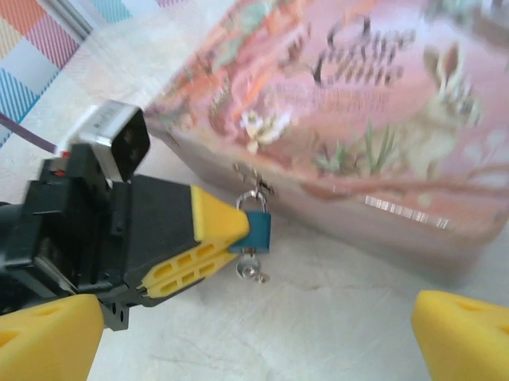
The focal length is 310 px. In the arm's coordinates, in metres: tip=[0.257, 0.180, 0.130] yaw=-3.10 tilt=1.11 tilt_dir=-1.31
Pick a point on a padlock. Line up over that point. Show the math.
Padlock: pixel (256, 228)
Where the gripper would land: (338, 357)
Offset right in the image ~ -0.026 m
Offset up in the image ~ 0.062 m
Image right, in the arm's axes = (cos(yaw), sin(yaw)) = (cos(-3.10), sin(-3.10)) = (-0.999, -0.042)
Image up, in the arm's axes = (-sin(yaw), cos(yaw)) = (0.042, -0.999)
Move = offset right * image right + offset up * image up = -0.026 * (-0.999, -0.042) + 0.062 * (0.042, -0.999) = (0.029, -0.061) m
New position = tip + move = (0.257, 0.180) + (0.029, -0.061) = (0.286, 0.119) m
Length of the move = sqrt(0.029**2 + (-0.061)**2) = 0.068 m
Lined up to begin with (within 0.02 m)? 0.068 >= 0.02, so no
